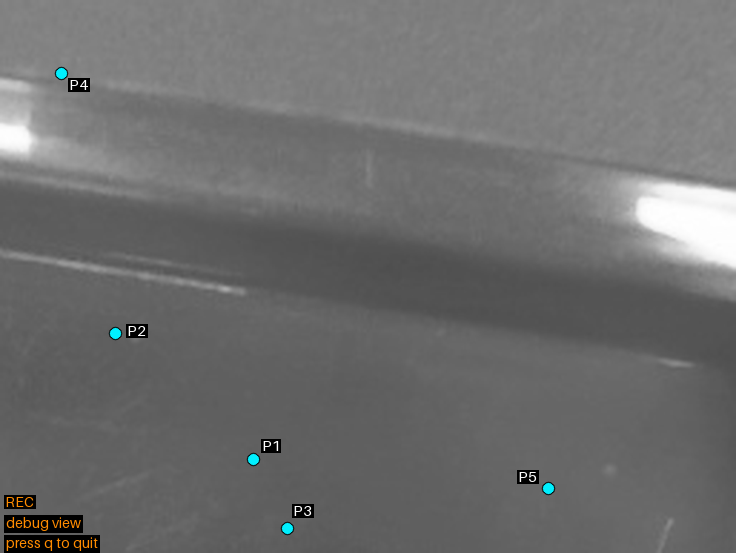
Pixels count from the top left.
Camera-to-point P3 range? I'd say 17.1cm.
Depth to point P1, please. Looks like 17.2cm.
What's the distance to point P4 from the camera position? It's about 17.7cm away.
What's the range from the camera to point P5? The camera is 16.7cm from point P5.
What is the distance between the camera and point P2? Maybe 17.4cm.
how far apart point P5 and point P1 I'd say 4.6cm.
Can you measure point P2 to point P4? I get 4.1cm.
